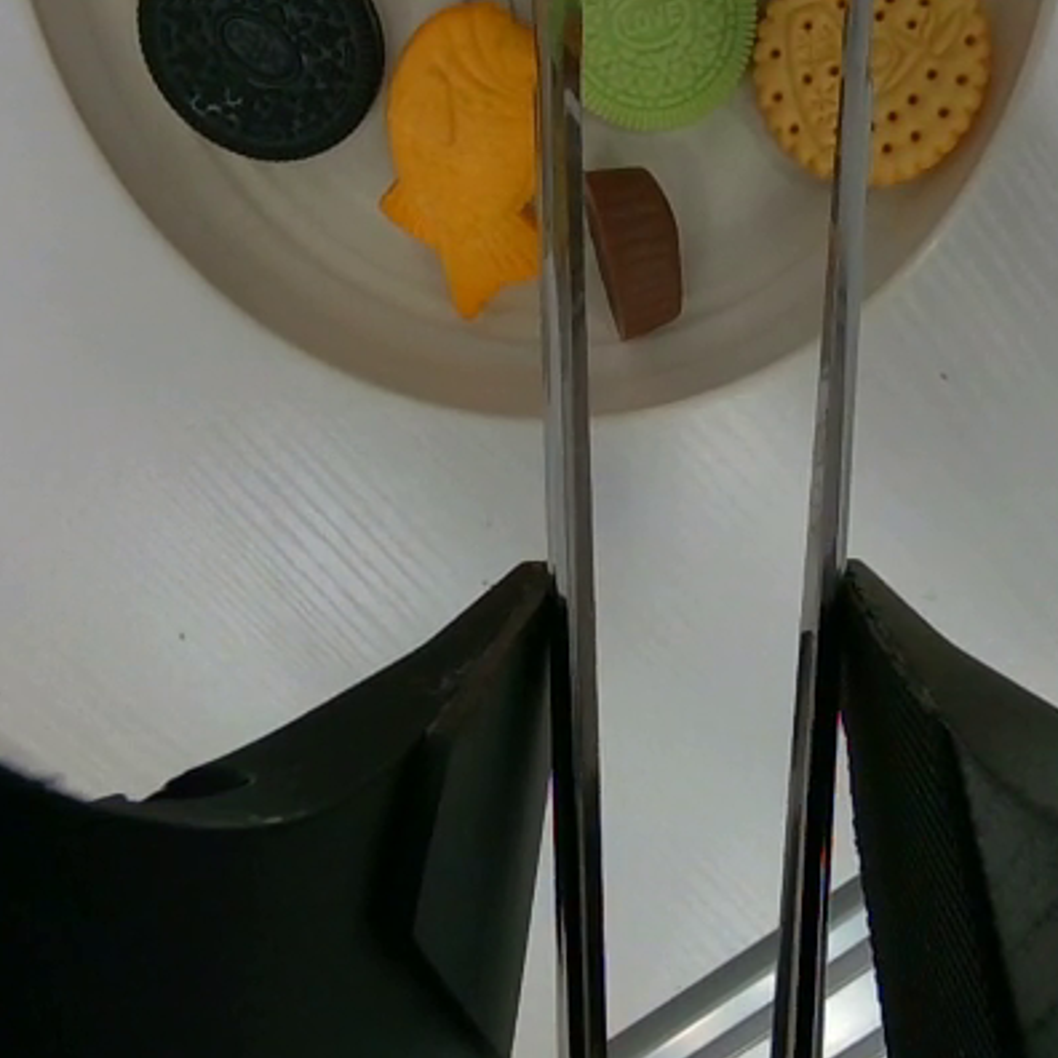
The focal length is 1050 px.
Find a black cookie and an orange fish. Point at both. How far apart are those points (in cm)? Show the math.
Black cookie: at (257, 25), depth ≈ 20.0 cm
Orange fish: at (460, 105), depth ≈ 20.5 cm
Gap across the image ≈ 4.1 cm
Depth gap = 20.5 - 20.0 = 0.5 cm
Straight-line distance = √(gap across the image² + depth gap²) = √(4.1² + 0.5²) = 4.1 cm
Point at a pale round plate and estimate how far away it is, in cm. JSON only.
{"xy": [292, 239], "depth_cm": 22.5}
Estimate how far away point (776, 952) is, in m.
0.304
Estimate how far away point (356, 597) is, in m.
0.262
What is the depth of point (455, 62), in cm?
20.2
